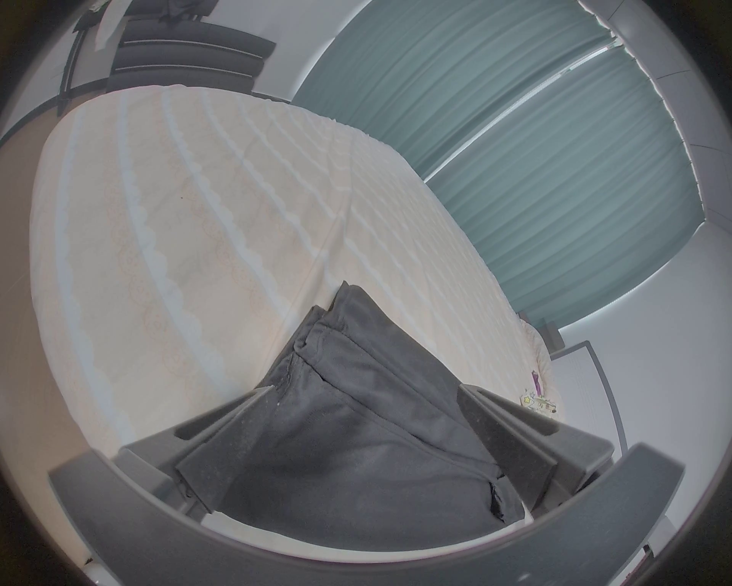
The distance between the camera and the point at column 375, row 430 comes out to 0.156 m.
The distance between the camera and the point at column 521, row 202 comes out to 1.141 m.
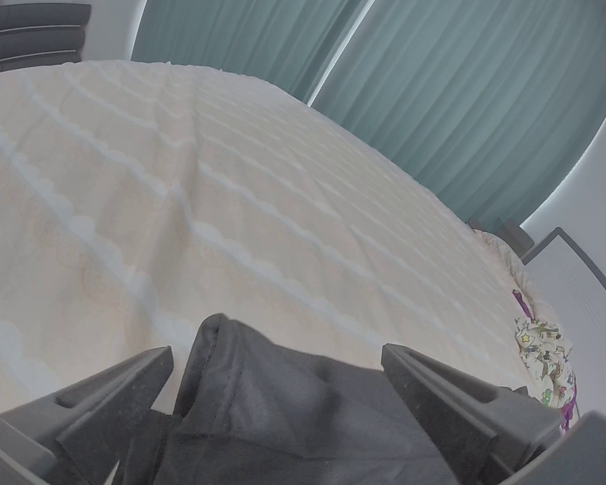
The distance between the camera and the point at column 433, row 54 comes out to 0.998 m.
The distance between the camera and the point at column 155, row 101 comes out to 0.273 m.
